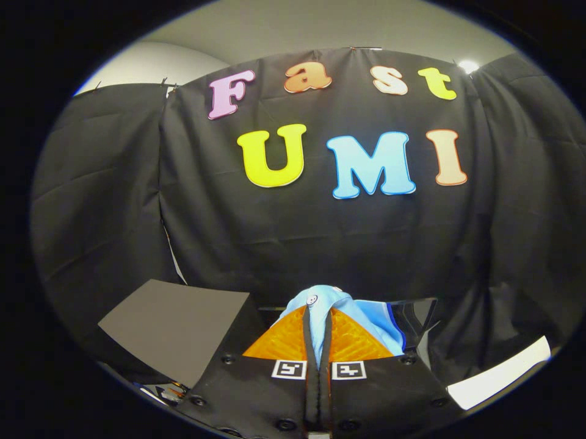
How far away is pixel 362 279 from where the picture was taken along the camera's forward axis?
88.3cm

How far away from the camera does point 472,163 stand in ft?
1.989

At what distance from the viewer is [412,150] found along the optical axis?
690 mm

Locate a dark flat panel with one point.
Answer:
(178, 327)

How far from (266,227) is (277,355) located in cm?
86.1

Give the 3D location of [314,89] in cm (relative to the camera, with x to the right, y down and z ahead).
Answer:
(6.7, -70.6, 74.7)

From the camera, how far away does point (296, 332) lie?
96 millimetres

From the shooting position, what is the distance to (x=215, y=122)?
2.805 ft

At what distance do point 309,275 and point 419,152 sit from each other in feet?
2.736

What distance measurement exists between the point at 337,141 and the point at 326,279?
2.417 feet

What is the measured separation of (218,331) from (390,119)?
0.995 metres

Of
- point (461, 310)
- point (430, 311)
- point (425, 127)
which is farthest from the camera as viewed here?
point (461, 310)

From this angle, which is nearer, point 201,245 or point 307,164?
point 307,164

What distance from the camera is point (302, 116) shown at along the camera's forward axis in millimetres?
794

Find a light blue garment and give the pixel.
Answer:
(364, 317)

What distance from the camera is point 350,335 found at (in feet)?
0.290

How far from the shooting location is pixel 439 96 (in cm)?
57.6

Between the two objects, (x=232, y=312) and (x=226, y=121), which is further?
(x=226, y=121)

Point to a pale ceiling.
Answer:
(324, 30)

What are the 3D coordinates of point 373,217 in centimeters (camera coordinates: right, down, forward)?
(34.3, -1.0, 80.3)
